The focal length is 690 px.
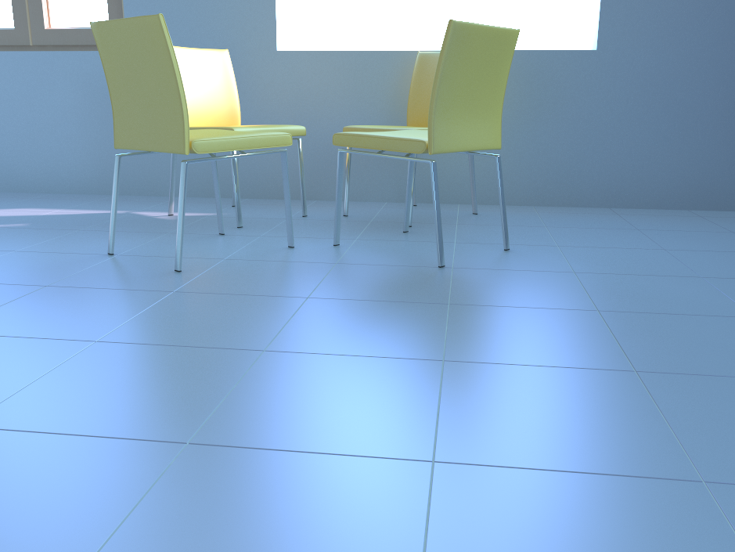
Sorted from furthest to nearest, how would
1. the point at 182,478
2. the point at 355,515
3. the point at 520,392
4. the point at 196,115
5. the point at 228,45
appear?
the point at 228,45, the point at 196,115, the point at 520,392, the point at 182,478, the point at 355,515

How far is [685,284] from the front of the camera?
1894 millimetres

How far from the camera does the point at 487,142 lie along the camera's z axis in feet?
7.14

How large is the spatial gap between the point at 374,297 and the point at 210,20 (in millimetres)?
2170

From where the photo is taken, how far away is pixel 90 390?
1180mm

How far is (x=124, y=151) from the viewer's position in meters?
3.55

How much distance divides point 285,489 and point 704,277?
1.55 meters

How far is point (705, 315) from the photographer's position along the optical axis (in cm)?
161

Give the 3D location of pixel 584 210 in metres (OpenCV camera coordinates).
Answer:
(1.00, -0.30, 3.21)

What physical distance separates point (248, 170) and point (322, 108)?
0.48 metres

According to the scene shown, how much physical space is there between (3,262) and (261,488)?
62.4 inches

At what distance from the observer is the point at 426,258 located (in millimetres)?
2188

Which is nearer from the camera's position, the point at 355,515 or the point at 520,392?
the point at 355,515

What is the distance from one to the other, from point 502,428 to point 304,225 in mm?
1835

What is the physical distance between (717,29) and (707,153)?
533 mm

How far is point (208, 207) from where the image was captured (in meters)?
3.23

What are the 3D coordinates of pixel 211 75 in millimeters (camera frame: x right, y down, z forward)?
(-668, -860, 2984)

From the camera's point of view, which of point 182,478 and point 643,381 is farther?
point 643,381

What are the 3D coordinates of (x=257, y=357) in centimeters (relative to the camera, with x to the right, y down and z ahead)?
(-21, 16, 134)

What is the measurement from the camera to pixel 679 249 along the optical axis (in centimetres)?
235

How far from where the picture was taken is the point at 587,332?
4.89ft

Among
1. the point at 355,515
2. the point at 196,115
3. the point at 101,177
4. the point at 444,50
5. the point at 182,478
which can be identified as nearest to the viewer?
the point at 355,515

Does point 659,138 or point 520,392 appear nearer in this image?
point 520,392
